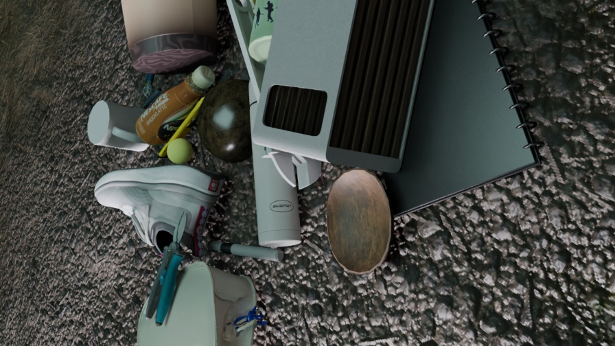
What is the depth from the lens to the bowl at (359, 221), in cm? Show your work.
Opposite edges: (353, 169), (362, 274)
True size across the view ≈ 11.6 cm
Size in the image = √((362 − 353)² + (274 − 169)²) = 105 px
Focal length ≈ 630 px
Distance from the camera = focal length × true size ÷ size in the image = 630 × 11.6 ÷ 105 = 69.6 cm
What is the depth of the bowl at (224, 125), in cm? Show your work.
Opposite edges: (228, 79), (233, 163)
True size across the view ≈ 11.9 cm
Size in the image = √((233 − 228)² + (163 − 79)²) = 84 px
Distance from the camera = focal length × true size ÷ size in the image = 630 × 11.9 ÷ 84 = 89.2 cm
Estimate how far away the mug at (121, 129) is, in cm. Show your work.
Opposite edges: (93, 143), (147, 143)
True size across the view ≈ 9.3 cm
Size in the image = 147 − 93 = 54 px
Distance from the camera = focal length × true size ÷ size in the image = 630 × 9.3 ÷ 54 = 108.5 cm
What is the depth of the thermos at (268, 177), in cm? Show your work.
Opposite edges: (251, 83), (266, 247)
True size across the view ≈ 21.0 cm
Size in the image = √((266 − 251)² + (247 − 83)²) = 165 px
Distance from the camera = focal length × true size ÷ size in the image = 630 × 21.0 ÷ 165 = 80.2 cm
